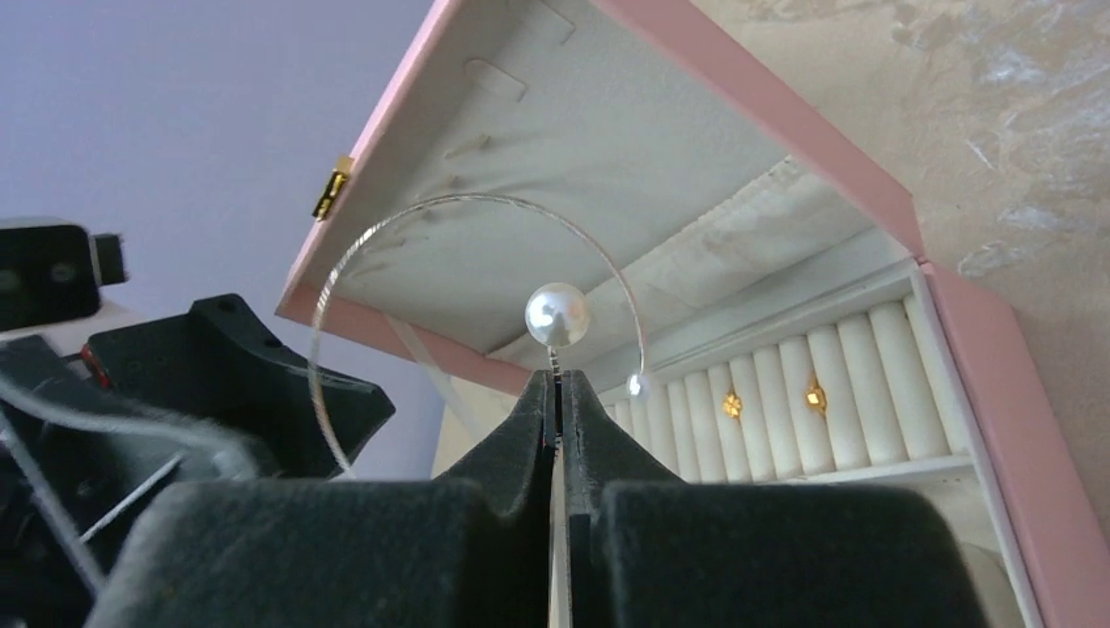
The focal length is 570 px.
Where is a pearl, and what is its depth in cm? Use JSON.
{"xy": [556, 313], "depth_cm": 13.6}
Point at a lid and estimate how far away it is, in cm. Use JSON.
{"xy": [588, 107], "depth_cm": 17.8}
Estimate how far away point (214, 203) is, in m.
0.567
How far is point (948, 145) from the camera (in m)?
0.269
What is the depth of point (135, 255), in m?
0.534
